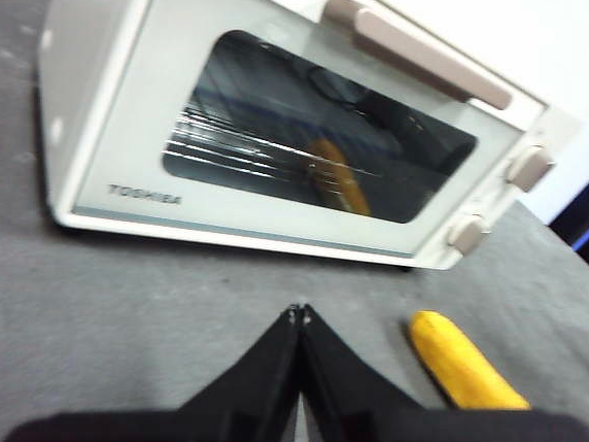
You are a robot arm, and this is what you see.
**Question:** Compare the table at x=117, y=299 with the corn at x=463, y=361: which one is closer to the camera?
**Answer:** The table.

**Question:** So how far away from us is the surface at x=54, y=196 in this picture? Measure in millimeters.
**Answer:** Close to 251 mm.

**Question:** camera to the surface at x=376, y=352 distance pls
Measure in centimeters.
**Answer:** Roughly 35.0 cm from the viewpoint.

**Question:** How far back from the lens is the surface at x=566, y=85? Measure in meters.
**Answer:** About 1.042 m from the camera.

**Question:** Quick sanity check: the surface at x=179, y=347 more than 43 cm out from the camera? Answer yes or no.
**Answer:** no

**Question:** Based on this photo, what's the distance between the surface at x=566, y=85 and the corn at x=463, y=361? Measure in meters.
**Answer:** Roughly 0.938 m in a straight line.

